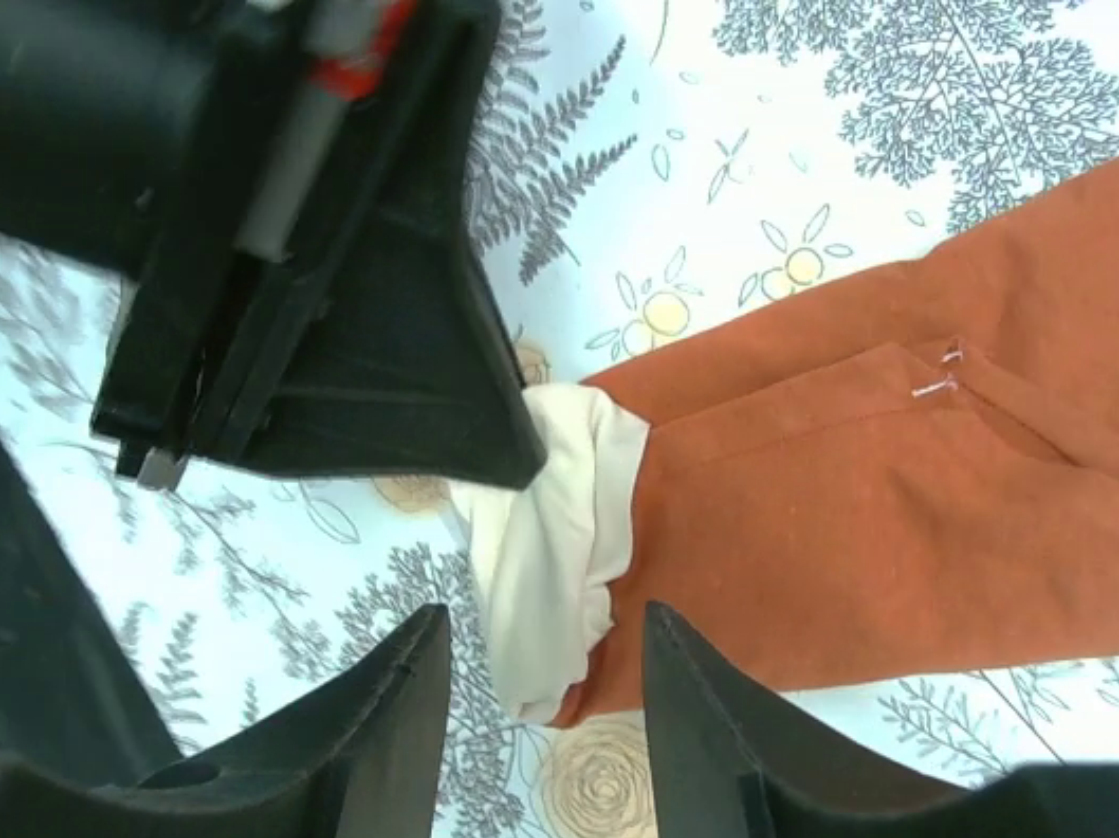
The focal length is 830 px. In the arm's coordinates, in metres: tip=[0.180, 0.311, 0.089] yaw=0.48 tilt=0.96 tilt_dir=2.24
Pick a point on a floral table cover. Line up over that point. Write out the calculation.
Floral table cover: at (686, 164)
Spot straight below the gripper: (612, 608)
Gap right in the image ≈ 0.018 m
Gap up in the image ≈ 0.118 m
Image right, in the arm's axes = (cos(yaw), sin(yaw)) = (cos(0.48), sin(0.48)) = (0.887, 0.462)
Image up, in the arm's axes = (-sin(yaw), cos(yaw)) = (-0.462, 0.887)
Move = gap right * image right + gap up * image up = 0.018 * (0.887, 0.462) + 0.118 * (-0.462, 0.887) = (-0.039, 0.113) m
Target = tip + move = (0.180, 0.311) + (-0.039, 0.113) = (0.141, 0.424) m
Distance to move = sqrt((-0.039)^2 + 0.113^2) = 0.120 m
Already lined up (within 0.02 m)? 0.120 >= 0.02, so no
